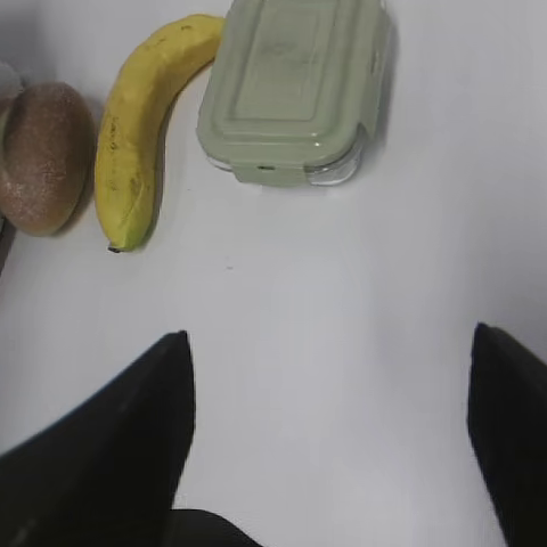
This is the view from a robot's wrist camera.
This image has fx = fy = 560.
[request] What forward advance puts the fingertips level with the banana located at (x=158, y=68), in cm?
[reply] 32.1 centimeters forward.
